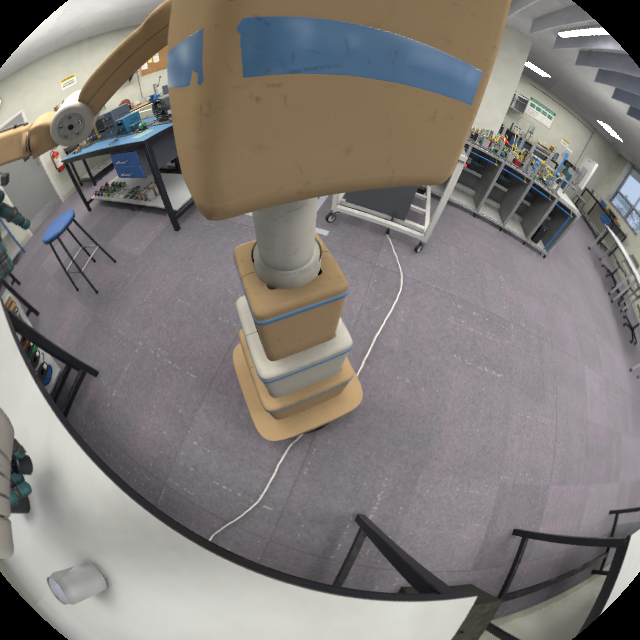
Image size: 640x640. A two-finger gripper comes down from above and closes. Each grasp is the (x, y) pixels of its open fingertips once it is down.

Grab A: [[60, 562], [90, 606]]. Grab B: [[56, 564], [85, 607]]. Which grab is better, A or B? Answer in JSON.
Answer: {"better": "B", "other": "slips"}

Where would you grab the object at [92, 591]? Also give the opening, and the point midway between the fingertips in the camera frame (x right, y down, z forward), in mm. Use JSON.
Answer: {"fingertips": [[54, 565], [82, 607]], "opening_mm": 86, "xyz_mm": [-423, 448, 47]}

